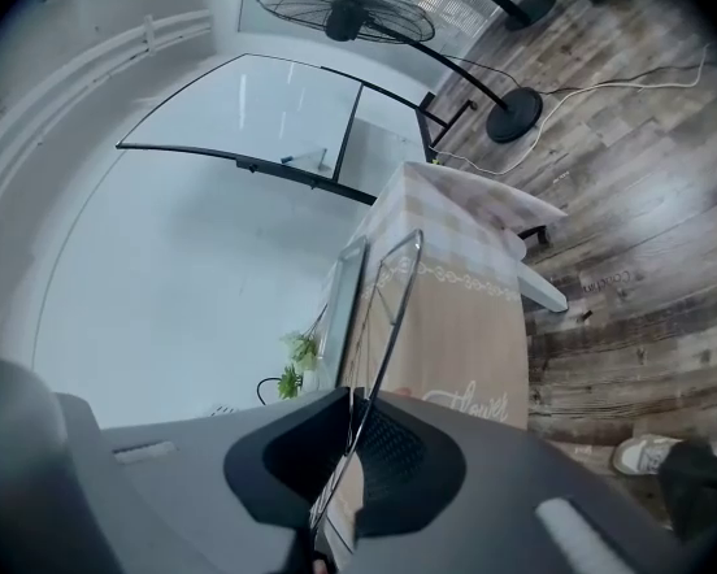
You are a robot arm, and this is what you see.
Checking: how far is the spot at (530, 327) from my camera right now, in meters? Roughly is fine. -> around 0.63 meters
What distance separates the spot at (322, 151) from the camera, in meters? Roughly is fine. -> around 0.57 meters
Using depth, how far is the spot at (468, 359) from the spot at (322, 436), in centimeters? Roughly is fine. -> around 19 centimeters
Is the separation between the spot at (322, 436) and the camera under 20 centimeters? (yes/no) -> yes
